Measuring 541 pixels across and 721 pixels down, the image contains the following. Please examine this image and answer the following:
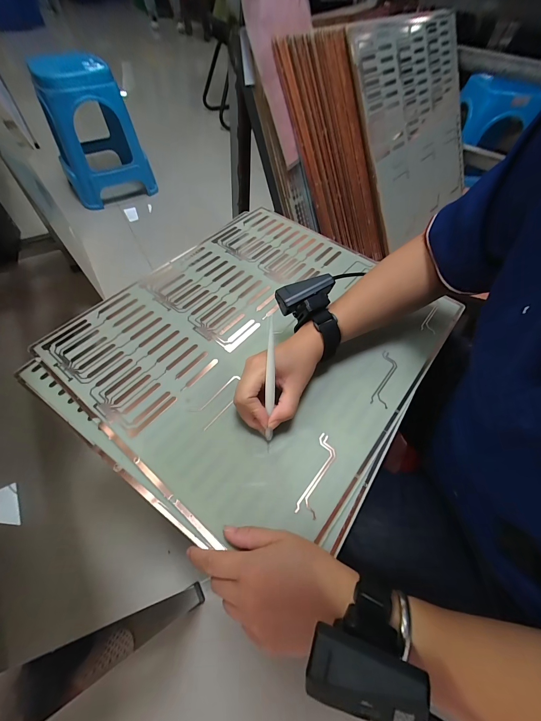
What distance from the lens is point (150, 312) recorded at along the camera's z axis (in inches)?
17.32

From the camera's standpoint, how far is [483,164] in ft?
3.219

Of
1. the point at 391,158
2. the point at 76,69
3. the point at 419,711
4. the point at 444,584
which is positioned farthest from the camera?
the point at 76,69

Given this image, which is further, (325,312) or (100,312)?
(100,312)

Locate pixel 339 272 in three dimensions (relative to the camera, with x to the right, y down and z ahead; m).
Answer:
(0.120, -0.155, 0.516)

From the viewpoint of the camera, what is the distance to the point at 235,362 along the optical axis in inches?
15.68

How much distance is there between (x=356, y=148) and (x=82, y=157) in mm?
1164

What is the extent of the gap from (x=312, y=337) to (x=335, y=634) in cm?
25.7

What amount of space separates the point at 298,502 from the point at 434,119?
0.992 meters

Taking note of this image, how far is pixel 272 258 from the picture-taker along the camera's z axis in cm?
52.4

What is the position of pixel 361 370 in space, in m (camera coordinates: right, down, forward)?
(0.122, 0.013, 0.397)

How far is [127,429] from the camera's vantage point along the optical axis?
338mm

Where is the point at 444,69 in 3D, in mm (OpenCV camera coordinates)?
(459, -767, 777)

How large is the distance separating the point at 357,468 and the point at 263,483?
0.105m

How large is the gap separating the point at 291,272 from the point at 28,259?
3.354 ft

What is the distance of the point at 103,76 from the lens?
1058 mm

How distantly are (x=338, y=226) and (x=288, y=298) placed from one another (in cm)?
53.4

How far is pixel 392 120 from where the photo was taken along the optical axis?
0.641 metres

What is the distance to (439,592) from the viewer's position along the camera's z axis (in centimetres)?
30.6

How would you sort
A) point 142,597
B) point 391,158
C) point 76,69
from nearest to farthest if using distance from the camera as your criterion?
point 142,597 < point 391,158 < point 76,69

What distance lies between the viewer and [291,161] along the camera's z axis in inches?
27.65

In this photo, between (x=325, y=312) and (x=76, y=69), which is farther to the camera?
(x=76, y=69)

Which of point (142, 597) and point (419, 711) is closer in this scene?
point (419, 711)
